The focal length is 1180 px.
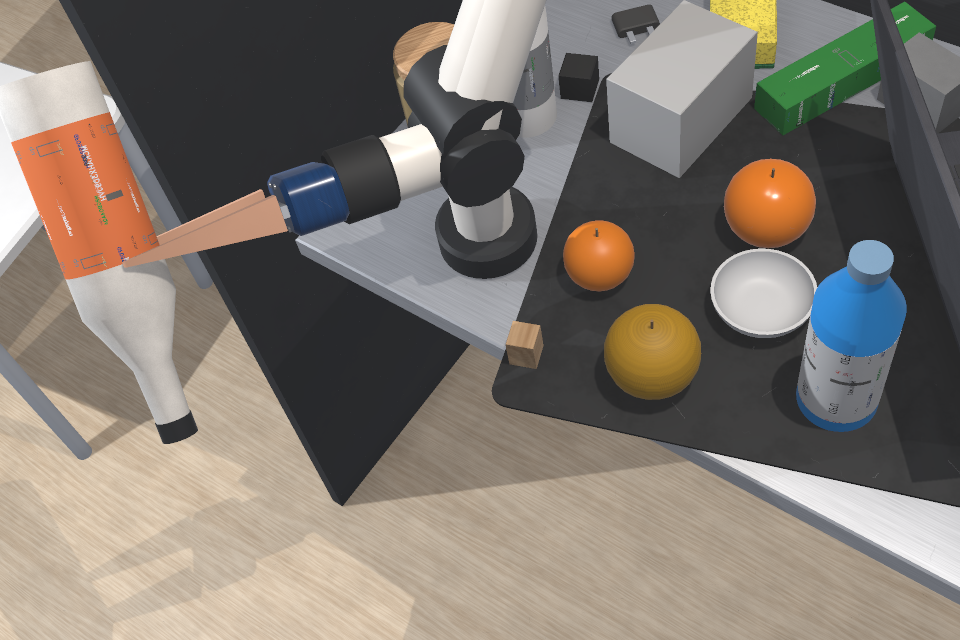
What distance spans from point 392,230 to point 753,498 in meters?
0.91

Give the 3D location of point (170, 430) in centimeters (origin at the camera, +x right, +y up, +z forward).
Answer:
(-24.8, -8.9, 94.8)

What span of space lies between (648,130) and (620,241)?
0.453 feet

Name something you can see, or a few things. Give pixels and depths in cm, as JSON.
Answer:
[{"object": "box", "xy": [681, 87], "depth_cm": 108.6}]

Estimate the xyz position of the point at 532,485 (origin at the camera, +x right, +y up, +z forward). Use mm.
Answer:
(83, -263, 1878)

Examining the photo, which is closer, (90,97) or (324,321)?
(90,97)

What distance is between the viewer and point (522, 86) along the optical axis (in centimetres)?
114.0

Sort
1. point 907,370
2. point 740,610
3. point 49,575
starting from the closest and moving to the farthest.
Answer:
point 907,370
point 740,610
point 49,575

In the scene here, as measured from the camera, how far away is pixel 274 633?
1.80 meters

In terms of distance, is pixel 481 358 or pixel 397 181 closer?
pixel 397 181

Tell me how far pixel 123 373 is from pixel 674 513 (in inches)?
39.18

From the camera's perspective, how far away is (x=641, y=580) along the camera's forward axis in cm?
176.9

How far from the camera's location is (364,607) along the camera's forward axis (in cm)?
180.2

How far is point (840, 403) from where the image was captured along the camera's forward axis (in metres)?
0.94

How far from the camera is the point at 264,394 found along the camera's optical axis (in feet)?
6.69

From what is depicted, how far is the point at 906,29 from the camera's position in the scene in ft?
3.81

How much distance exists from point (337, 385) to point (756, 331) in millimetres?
841

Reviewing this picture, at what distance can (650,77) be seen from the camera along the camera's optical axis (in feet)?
3.60
